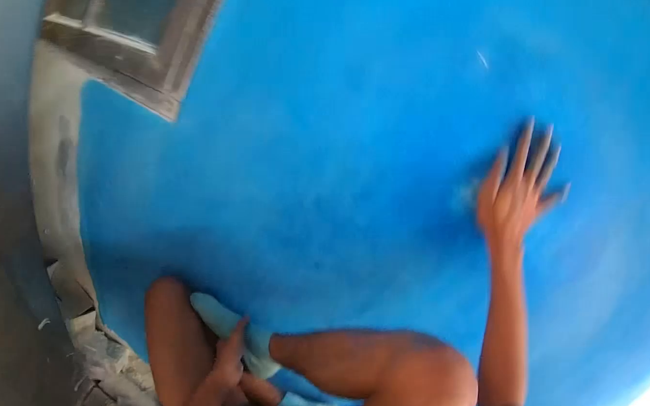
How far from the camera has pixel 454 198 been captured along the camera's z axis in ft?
1.271

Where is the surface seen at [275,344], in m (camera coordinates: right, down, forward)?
(-0.089, 0.255, 0.487)

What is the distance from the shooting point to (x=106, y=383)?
2.242ft

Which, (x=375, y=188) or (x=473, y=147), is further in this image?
(x=375, y=188)

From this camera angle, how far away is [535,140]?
320mm

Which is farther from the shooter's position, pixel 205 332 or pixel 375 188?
pixel 205 332

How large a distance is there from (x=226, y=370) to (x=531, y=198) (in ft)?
1.834

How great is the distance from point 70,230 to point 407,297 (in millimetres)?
997

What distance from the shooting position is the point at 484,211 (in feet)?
1.181

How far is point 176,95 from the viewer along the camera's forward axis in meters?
0.448

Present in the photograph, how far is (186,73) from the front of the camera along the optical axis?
16.97 inches

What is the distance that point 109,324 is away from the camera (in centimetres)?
84.1

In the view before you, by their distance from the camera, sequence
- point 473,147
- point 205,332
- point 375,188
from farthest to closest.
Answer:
point 205,332 → point 375,188 → point 473,147

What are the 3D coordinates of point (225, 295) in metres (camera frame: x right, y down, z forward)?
(-0.211, 0.192, 0.579)

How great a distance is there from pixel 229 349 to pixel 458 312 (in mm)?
407

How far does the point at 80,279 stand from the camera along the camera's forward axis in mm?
774

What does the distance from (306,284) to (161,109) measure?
0.419 metres

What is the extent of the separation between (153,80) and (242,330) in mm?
497

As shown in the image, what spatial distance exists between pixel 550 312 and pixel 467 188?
0.964 ft

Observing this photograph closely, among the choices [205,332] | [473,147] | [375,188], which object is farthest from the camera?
[205,332]

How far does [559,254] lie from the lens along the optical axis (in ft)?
1.172

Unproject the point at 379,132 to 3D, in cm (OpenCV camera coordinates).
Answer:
(7.3, -9.7, 39.1)
